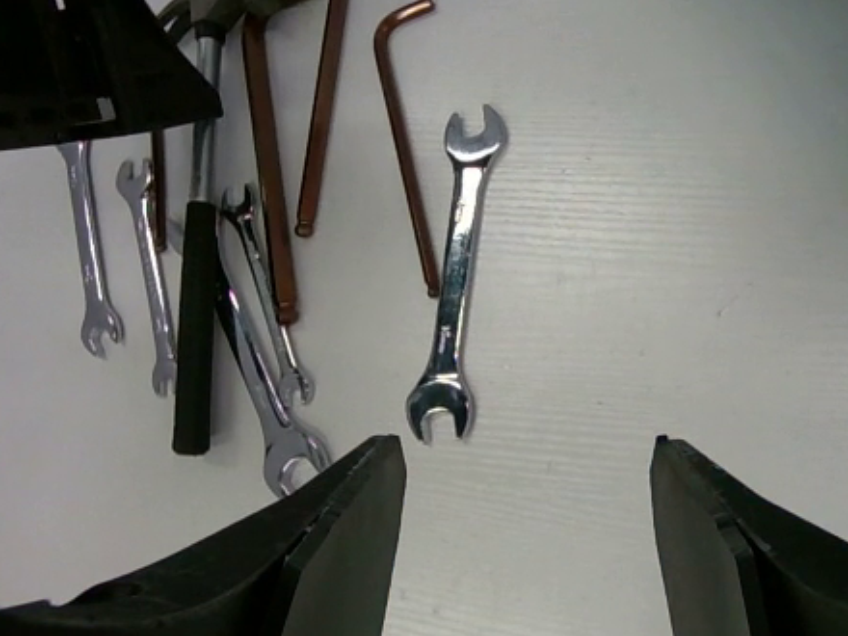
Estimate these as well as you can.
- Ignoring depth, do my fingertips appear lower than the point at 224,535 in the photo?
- Nope.
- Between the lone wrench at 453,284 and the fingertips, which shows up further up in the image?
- The lone wrench at 453,284.
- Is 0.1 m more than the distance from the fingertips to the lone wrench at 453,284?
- Nope.
